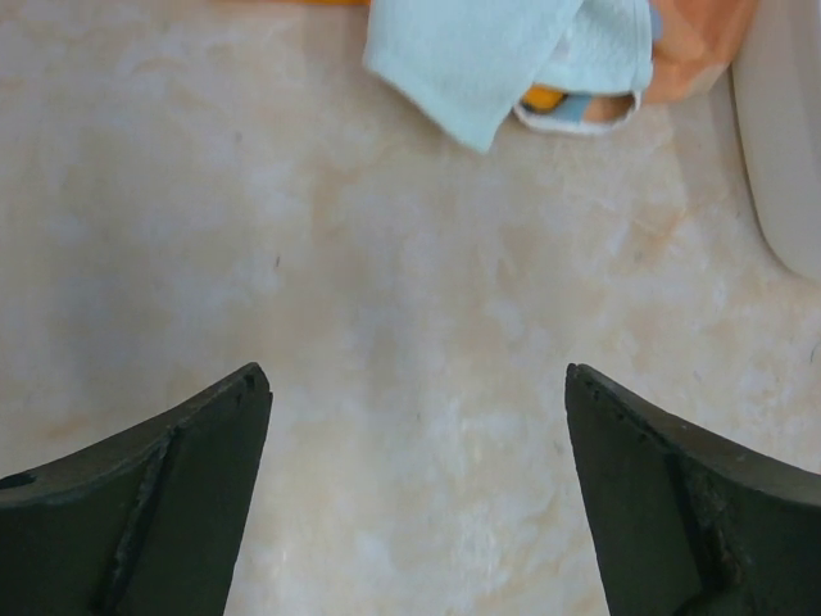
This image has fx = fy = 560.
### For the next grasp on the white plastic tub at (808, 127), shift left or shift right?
right

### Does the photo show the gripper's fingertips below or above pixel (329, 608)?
above

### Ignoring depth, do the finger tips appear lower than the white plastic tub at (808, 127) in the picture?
yes

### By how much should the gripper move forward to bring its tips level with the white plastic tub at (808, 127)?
approx. 18.3 centimetres

